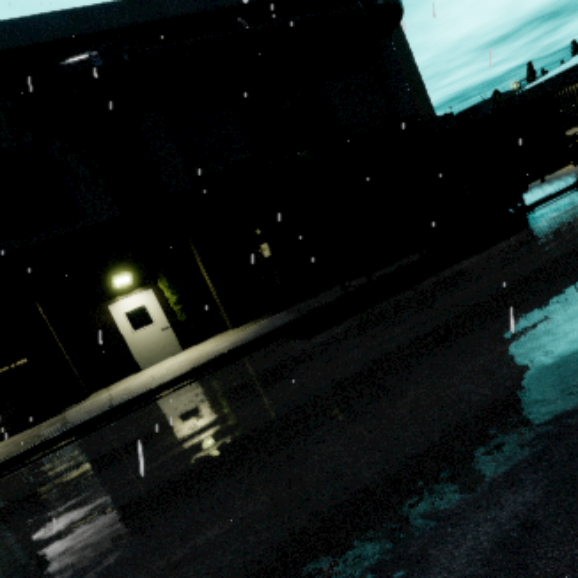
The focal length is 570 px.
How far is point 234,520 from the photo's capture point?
240 inches

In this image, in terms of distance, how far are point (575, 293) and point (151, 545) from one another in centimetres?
718

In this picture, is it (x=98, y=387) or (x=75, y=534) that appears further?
(x=98, y=387)

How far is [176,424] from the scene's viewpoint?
456 inches

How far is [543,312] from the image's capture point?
8425 millimetres

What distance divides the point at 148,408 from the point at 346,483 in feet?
31.7

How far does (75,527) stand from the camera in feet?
26.8

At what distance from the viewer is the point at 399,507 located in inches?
189

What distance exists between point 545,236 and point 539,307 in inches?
264

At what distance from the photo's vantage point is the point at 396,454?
589 cm

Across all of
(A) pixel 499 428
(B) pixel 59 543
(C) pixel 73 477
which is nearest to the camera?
(A) pixel 499 428

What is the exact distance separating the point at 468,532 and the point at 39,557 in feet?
19.9

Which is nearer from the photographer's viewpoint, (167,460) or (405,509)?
(405,509)

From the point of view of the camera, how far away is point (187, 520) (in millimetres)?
6670

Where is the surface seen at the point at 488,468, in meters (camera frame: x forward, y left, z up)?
(4.77, -1.80, -1.63)

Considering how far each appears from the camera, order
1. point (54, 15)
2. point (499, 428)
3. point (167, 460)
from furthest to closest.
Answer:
point (54, 15) → point (167, 460) → point (499, 428)

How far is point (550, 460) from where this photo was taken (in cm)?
445

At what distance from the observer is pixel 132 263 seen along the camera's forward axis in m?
20.2

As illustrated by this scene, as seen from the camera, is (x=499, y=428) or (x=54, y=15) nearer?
(x=499, y=428)

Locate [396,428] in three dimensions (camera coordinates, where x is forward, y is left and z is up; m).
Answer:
(6.59, -1.30, -1.69)

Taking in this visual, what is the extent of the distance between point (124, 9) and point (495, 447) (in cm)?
1893

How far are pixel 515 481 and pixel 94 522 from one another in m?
6.04

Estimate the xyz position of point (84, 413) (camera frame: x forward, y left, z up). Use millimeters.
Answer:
(16093, 5423, -3482)
